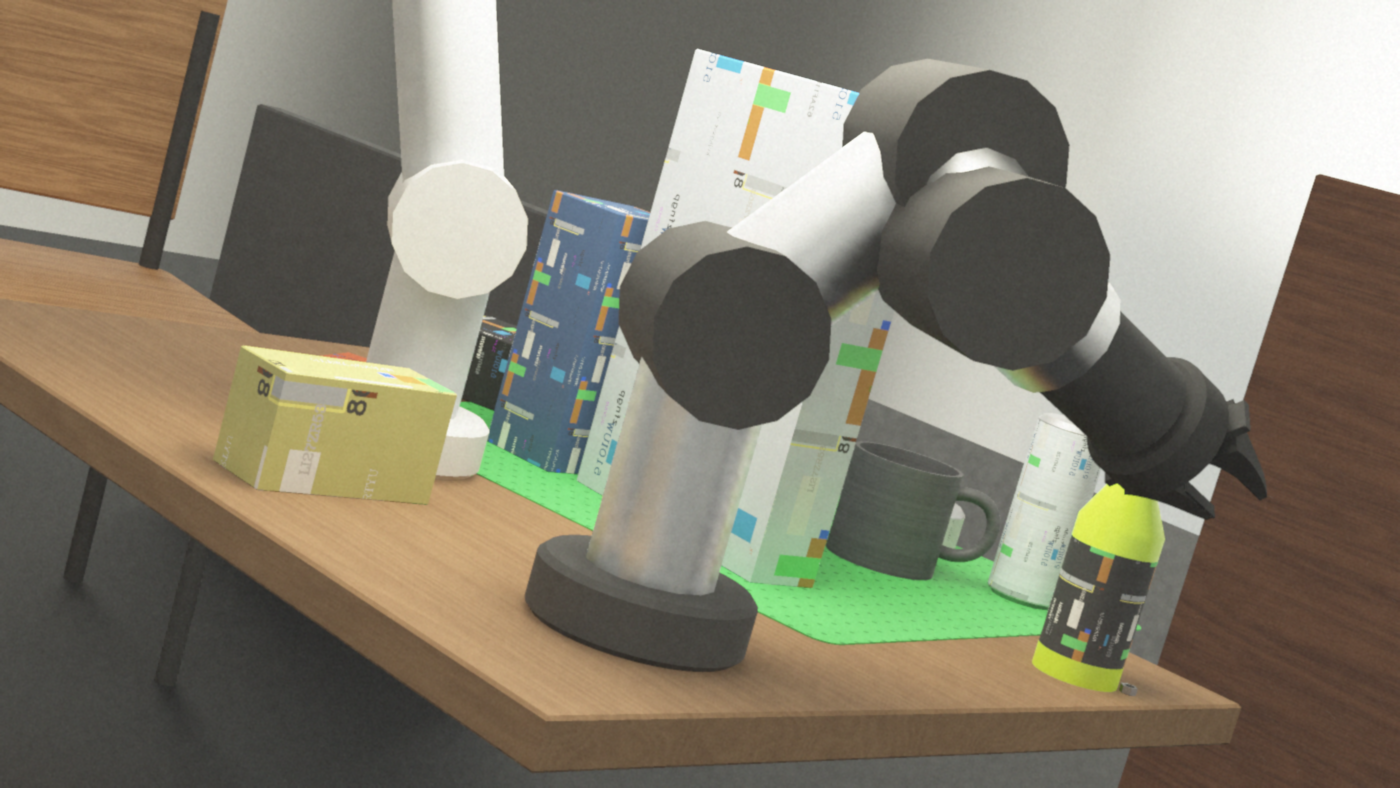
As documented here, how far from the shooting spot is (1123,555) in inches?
51.89

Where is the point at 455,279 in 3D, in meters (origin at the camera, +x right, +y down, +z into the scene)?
(-0.157, -0.073, 1.369)

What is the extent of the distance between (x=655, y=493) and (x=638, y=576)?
45 millimetres

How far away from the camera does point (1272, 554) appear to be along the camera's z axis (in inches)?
125.55

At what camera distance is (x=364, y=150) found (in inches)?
129.04

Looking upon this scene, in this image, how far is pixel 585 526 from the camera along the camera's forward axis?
1.381m

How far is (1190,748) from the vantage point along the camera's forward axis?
325.7cm

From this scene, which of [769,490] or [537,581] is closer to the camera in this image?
[537,581]

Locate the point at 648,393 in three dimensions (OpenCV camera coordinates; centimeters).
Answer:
(-2.7, 0.0, 112.4)

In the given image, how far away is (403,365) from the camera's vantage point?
1391mm

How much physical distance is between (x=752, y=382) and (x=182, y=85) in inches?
78.50

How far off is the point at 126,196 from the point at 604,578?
6.450 feet

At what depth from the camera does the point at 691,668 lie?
3.666ft

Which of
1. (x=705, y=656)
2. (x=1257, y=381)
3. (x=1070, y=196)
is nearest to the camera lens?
(x=1070, y=196)

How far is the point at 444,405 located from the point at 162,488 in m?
0.177

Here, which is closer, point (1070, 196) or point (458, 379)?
point (1070, 196)

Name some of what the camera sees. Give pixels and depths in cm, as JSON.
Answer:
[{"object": "box", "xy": [333, 427], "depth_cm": 126.1}, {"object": "can", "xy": [1043, 513], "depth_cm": 150.6}]

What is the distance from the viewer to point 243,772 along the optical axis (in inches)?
98.22
